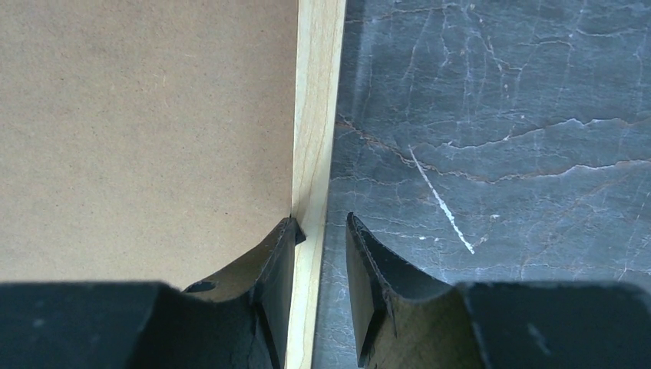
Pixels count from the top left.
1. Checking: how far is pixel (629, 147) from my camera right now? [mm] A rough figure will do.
134 millimetres.
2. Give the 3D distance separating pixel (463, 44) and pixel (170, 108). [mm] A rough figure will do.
118 millimetres.
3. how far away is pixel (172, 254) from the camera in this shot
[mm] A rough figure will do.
180 millimetres.
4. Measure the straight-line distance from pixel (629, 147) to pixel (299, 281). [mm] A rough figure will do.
156 millimetres.
